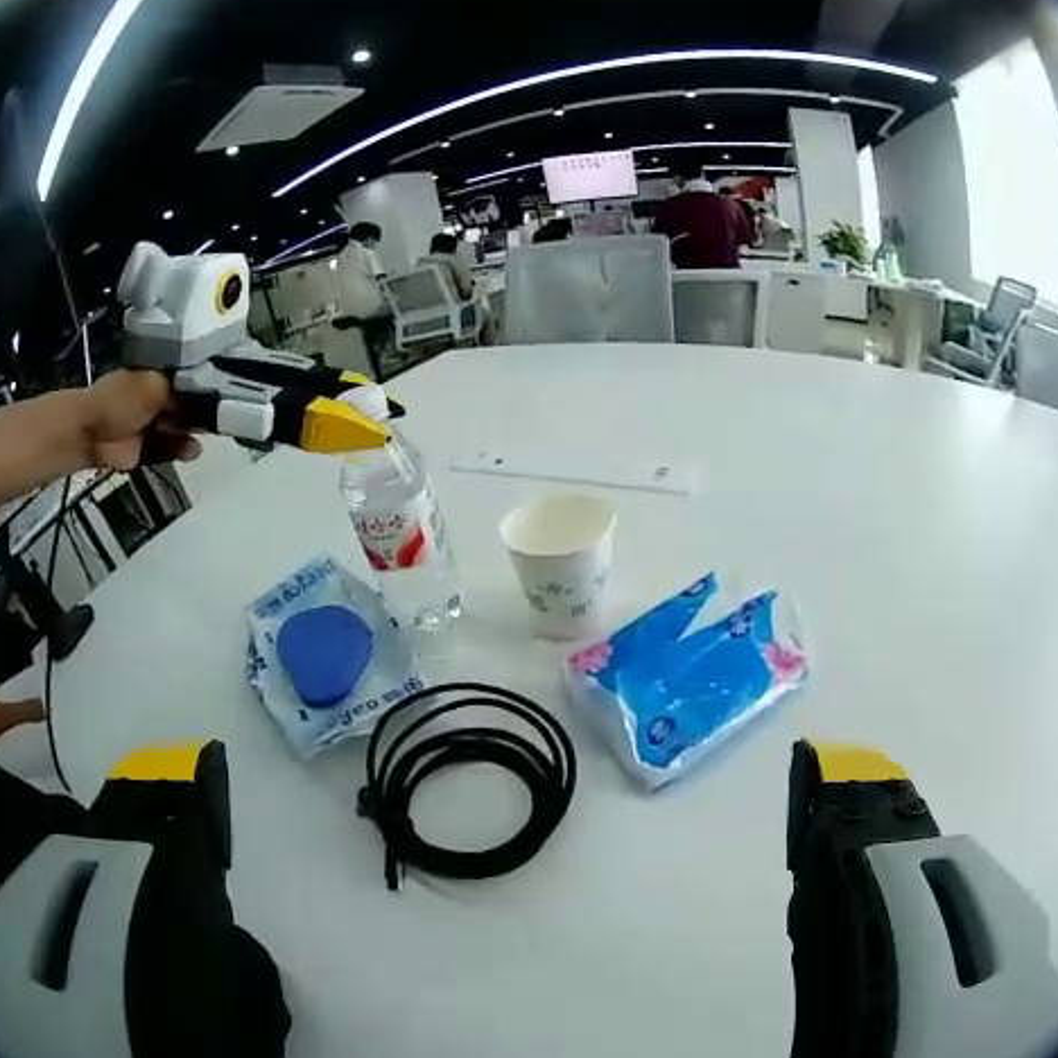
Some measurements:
To guide a person at the camera from the paper cup to the bottle near (389,493), do I say go right or left?
[a] left
[b] right
[a]
Which side of the paper cup, right or left in the camera view, faces away from the bottle near (389,493)?
[a] left
[b] right
[b]
If the image were displayed upside down on a monitor, which of the blue packet near (665,686) or the bottle near (389,493) would a viewer see further down the screen?
[a] the bottle
[b] the blue packet
[a]
